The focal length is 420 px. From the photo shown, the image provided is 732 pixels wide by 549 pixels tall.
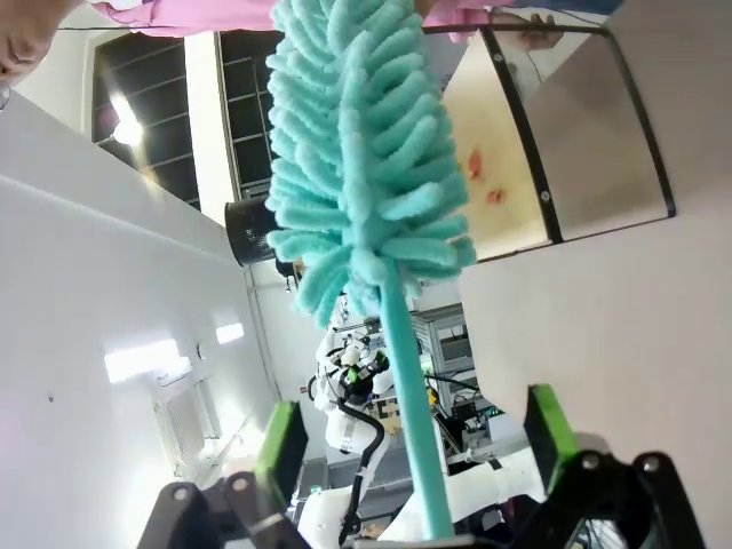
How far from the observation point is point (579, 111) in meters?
0.419

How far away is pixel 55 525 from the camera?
131.6cm

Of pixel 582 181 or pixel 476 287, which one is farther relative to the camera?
pixel 476 287

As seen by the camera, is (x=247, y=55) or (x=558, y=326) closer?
(x=558, y=326)

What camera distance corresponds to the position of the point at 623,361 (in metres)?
0.443

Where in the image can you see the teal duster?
(366,172)

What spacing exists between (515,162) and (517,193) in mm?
27

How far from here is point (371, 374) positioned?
3.450 feet

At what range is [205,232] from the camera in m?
4.758

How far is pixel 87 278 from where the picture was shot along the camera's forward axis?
217.8cm

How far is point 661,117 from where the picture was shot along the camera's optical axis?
293 mm

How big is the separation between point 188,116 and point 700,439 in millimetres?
7359

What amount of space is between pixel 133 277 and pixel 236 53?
5527mm

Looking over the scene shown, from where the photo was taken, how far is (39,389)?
153.8 cm

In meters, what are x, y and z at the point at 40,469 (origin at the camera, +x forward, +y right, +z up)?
(1.371, -1.451, -0.839)

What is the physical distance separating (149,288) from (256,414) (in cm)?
294.9

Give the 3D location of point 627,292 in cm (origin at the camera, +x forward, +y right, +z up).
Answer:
(41.7, 31.6, -0.7)

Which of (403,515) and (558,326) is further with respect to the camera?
(403,515)
